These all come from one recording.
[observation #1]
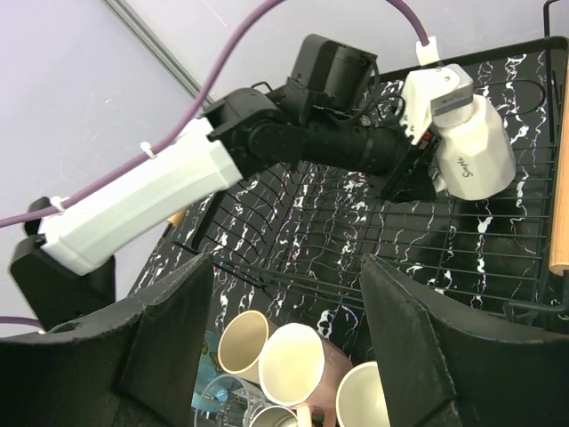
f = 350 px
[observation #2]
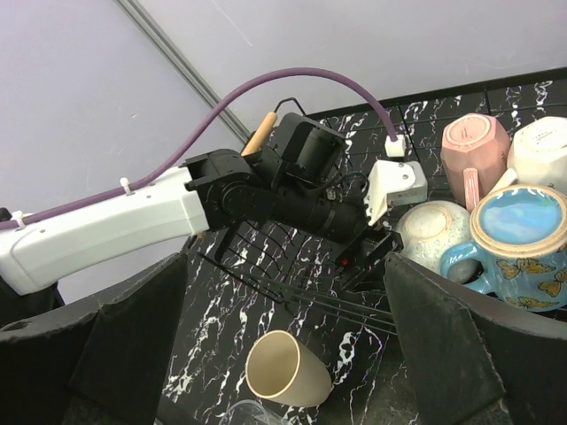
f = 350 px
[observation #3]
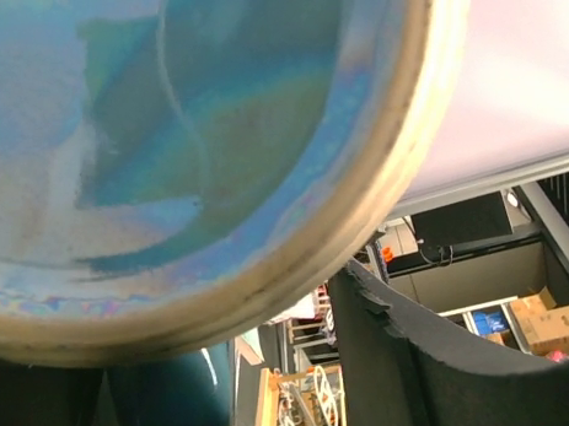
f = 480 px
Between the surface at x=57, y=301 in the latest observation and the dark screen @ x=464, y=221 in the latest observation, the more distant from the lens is the dark screen @ x=464, y=221 in the latest observation.
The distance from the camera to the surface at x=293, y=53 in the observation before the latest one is seventy-five centimetres.
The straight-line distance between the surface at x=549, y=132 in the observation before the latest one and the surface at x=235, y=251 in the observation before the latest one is fifty-eight centimetres.
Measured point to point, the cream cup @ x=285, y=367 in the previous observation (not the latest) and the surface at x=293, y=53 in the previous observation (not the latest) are sixty-two centimetres apart.
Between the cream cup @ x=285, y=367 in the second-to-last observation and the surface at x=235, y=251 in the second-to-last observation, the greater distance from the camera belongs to the surface at x=235, y=251 in the second-to-last observation.
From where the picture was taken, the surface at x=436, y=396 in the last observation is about six centimetres away.
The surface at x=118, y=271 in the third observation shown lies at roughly six centimetres from the camera.
